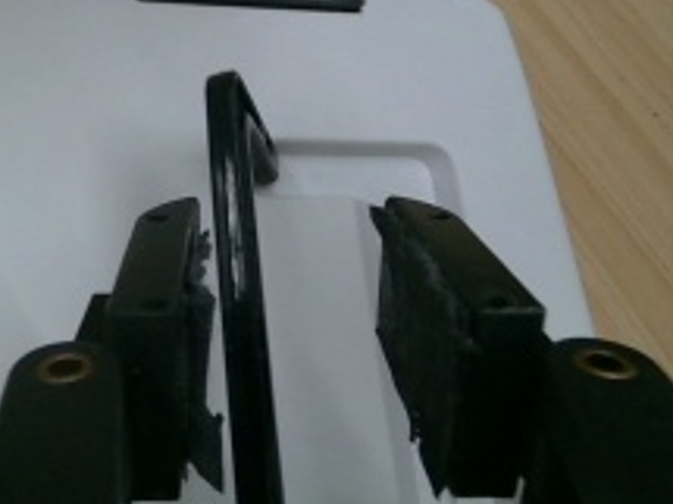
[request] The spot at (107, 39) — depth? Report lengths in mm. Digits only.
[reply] 175
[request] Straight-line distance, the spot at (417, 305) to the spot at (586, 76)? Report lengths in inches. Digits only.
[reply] 8.0
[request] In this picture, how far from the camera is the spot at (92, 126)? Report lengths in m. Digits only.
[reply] 0.166
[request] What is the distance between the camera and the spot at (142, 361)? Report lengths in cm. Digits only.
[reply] 7.3
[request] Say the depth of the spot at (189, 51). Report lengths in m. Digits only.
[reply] 0.182
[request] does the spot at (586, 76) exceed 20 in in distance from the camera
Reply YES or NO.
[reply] NO.
